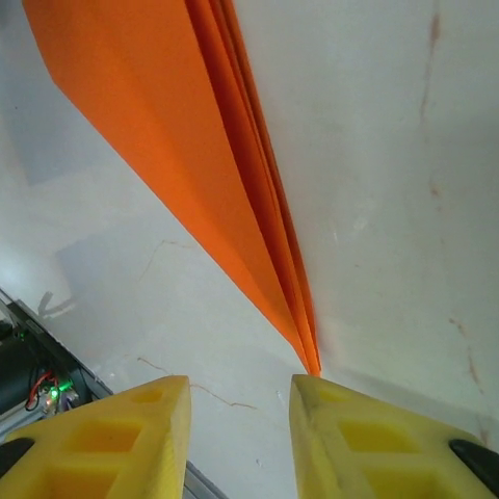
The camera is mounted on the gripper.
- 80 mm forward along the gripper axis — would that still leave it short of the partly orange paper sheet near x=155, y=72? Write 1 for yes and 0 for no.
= 0
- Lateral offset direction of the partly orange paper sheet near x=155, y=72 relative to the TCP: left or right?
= left
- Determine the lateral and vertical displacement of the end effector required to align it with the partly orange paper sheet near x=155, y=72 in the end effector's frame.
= left by 21 mm, then up by 66 mm
